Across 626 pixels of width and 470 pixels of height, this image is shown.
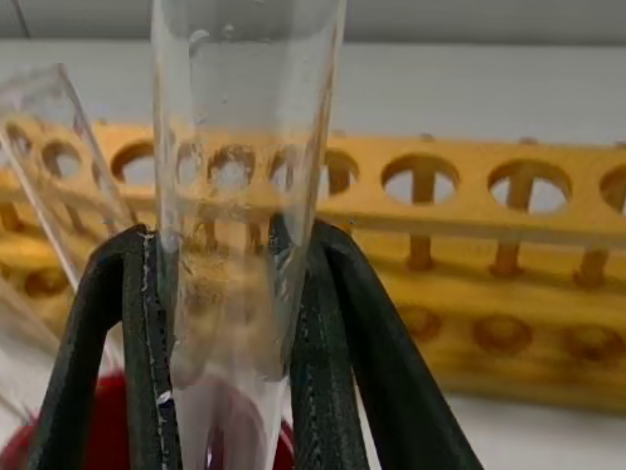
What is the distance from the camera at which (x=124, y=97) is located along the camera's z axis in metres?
0.448

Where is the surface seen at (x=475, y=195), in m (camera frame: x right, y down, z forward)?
(0.045, -0.011, 0.250)

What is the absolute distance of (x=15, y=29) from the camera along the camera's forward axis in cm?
50.5

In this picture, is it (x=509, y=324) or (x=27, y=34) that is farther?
(x=27, y=34)

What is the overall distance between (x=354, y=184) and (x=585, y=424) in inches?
4.64

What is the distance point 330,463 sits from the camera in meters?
0.069

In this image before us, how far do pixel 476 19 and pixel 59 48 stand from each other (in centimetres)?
23.8

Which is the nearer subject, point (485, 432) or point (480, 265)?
point (485, 432)

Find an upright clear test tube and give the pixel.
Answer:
[243, 200]

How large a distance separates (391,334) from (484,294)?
23.9 centimetres

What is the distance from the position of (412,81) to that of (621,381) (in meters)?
0.200

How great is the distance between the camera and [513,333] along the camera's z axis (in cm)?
30.7

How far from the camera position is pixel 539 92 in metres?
0.424

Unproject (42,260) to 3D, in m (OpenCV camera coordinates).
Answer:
(-0.116, 0.010, 0.338)

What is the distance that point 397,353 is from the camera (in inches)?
3.21

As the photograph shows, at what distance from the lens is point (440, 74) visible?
0.439 meters

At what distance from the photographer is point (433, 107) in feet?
1.381
